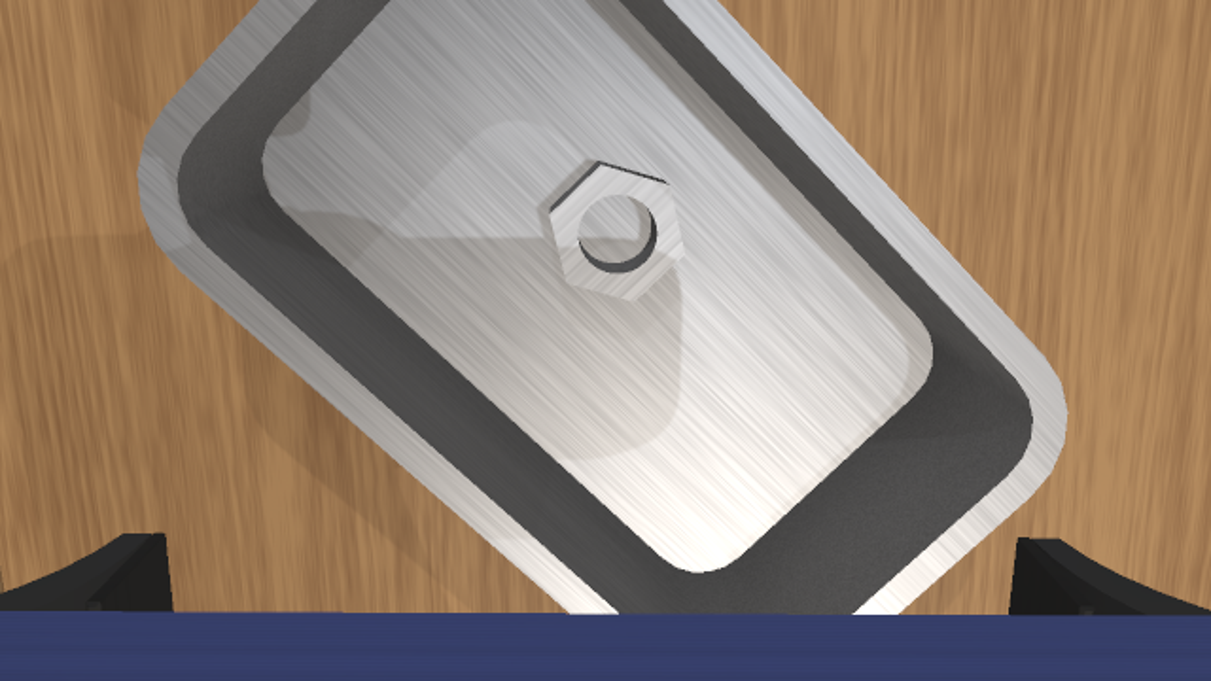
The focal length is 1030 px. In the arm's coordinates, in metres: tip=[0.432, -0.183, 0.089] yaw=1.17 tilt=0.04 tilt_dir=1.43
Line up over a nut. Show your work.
Nut: at (636, 267)
Spot straight below the gripper: (572, 319)
Offset right in the picture ≈ 0.016 m
Offset up in the picture ≈ 0.018 m
Picture right, in the arm's axes = (cos(yaw), sin(yaw)) = (cos(1.17), sin(1.17)) = (0.390, 0.921)
Picture up, in the arm's axes = (-sin(yaw), cos(yaw)) = (-0.921, 0.390)
Move = offset right · picture right + offset up · picture up = 0.016 · (0.390, 0.921) + 0.018 · (-0.921, 0.390) = (-0.010, 0.022) m
New position = tip + move = (0.432, -0.183) + (-0.010, 0.022) = (0.422, -0.161) m
Distance to move = √((-0.010)² + 0.022²) = 0.024 m
Lined up before the move (within 0.02 m)? 0.024 ≥ 0.02, so no
